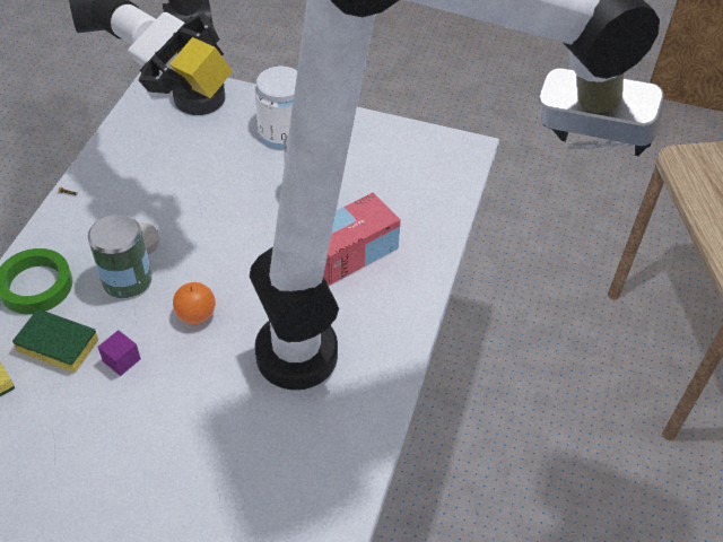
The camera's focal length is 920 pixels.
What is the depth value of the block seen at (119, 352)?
around 4.1 feet
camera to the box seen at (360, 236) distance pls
around 4.4 feet
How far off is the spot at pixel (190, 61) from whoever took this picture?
around 3.7 feet
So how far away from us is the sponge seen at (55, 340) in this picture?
around 4.2 feet
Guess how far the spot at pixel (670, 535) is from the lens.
around 5.9 feet
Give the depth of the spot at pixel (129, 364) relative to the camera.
around 4.2 feet
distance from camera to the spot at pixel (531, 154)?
around 8.2 feet
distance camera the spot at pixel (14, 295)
around 4.3 feet
